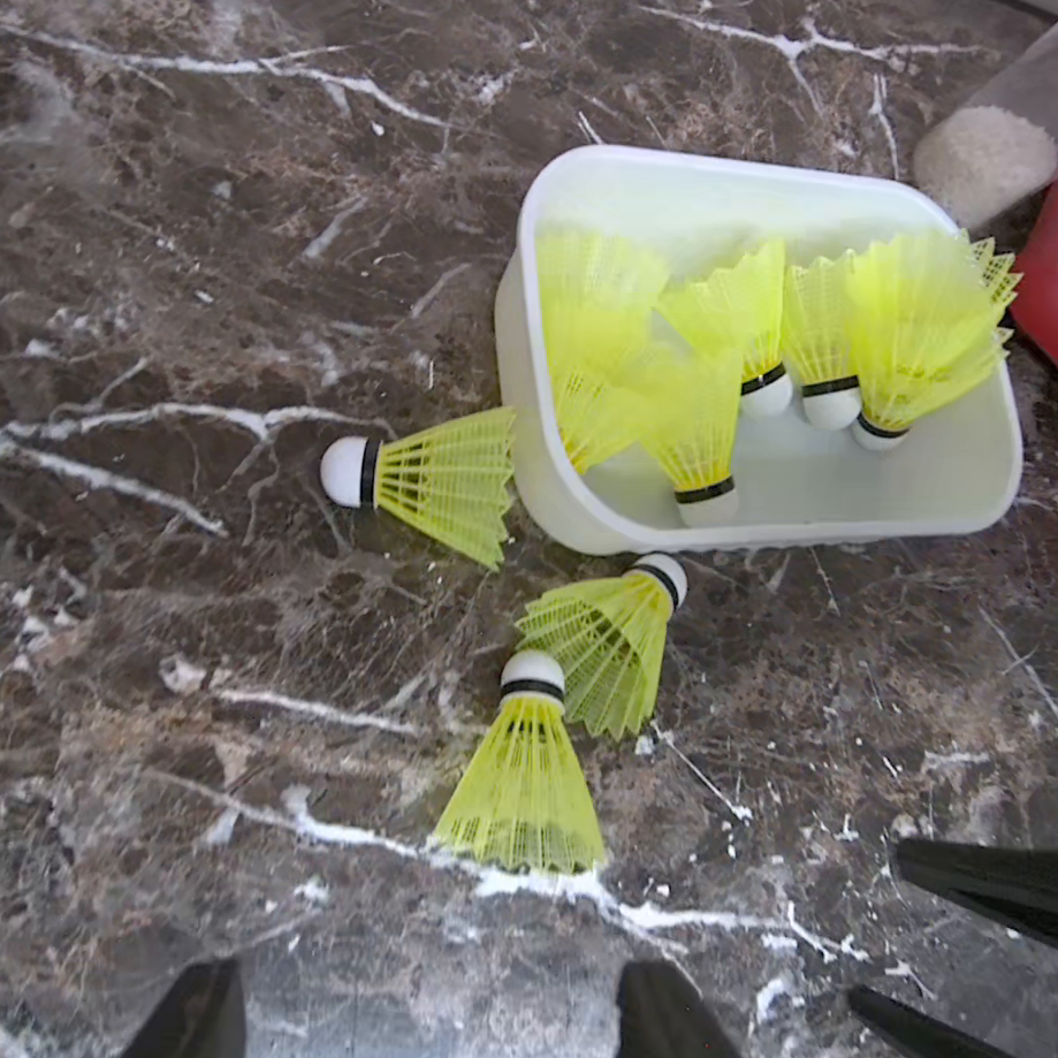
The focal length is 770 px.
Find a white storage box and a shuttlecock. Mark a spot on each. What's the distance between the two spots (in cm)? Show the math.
White storage box: pixel (816, 489), depth ~ 40.0 cm
Shuttlecock: pixel (440, 476), depth ~ 30.0 cm
Difference across the image ~ 19.7 cm
Depth difference = 40.0 - 30.0 = 10.0 cm
Total distance = sqrt(difference across the image**2 + depth difference**2) = sqrt(19.7**2 + 10.0**2) = 22.1 cm
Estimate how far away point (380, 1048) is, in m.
0.293
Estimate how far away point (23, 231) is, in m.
0.316
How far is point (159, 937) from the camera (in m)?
0.280
